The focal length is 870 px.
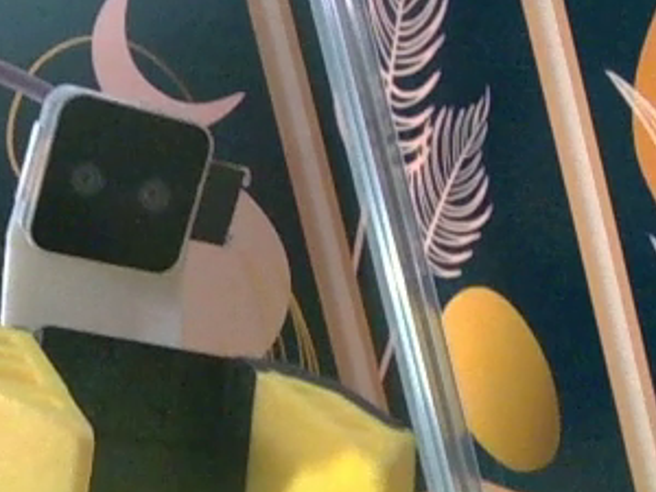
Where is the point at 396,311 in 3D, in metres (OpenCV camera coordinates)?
(0.067, 0.067, 0.914)

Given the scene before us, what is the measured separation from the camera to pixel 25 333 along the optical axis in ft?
0.59

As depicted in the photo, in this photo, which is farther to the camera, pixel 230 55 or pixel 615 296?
pixel 230 55

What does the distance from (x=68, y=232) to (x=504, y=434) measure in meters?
0.72

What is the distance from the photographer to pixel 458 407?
0.92m

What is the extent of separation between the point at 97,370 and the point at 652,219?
51.9 cm

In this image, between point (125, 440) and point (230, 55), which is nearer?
point (125, 440)

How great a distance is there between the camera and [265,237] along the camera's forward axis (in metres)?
0.87

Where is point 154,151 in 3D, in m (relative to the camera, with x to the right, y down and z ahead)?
(-0.045, -0.024, 0.218)

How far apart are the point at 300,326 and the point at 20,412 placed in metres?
0.76

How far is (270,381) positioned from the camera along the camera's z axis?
0.669 feet

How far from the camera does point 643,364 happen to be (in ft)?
2.24

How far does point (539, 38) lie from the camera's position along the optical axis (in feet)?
2.27

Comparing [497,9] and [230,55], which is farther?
[230,55]

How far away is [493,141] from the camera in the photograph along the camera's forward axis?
770 mm

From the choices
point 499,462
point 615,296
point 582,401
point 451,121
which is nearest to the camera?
point 615,296

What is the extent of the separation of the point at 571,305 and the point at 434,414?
235 millimetres

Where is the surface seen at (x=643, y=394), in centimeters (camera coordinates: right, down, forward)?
(23.1, 11.1, 69.2)

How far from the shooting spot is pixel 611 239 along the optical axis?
0.68m

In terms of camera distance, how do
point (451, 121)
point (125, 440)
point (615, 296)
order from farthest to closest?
point (451, 121), point (615, 296), point (125, 440)

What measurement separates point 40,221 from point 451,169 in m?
0.65

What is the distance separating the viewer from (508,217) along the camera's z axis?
77.9 cm

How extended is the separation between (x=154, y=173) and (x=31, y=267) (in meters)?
0.04
